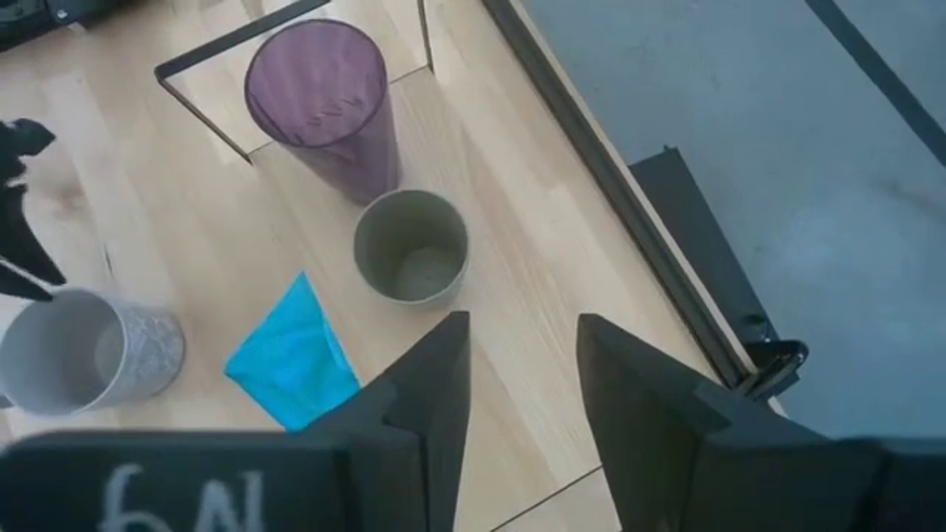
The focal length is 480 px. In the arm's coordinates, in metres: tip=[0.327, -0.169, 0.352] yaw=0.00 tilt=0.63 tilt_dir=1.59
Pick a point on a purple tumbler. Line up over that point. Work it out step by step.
Purple tumbler: at (317, 74)
Going straight down, the gripper lands at: (488, 384)
Gap right in the picture ≈ -0.123 m
Gap up in the picture ≈ 0.208 m
Picture right, in the arm's axes = (cos(yaw), sin(yaw)) = (cos(0.00), sin(0.00)) = (1.000, 0.000)
Picture up, in the arm's axes = (-sin(yaw), cos(yaw)) = (0.000, 1.000)
Move = gap right × picture right + gap up × picture up = -0.123 × (1.000, 0.000) + 0.208 × (0.000, 1.000) = (-0.123, 0.208) m
New position = tip + move = (0.327, -0.169) + (-0.123, 0.208) = (0.204, 0.039) m
Length of the move = √((-0.123)² + 0.208²) = 0.242 m
Lined up before the move (within 0.02 m)? 0.242 ≥ 0.02, so no
